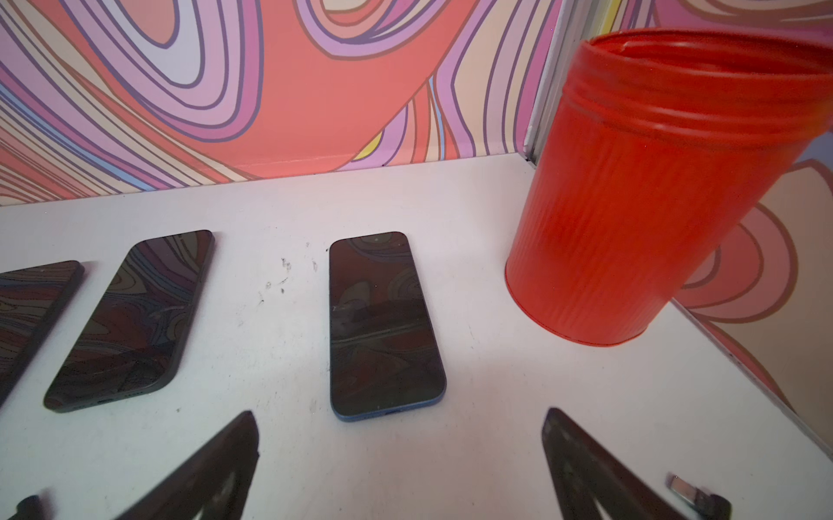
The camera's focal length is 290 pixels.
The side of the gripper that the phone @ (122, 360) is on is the left.
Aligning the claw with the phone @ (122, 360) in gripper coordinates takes 187 mm left and 55 mm down.
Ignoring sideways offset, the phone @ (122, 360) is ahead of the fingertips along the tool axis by 81 mm.
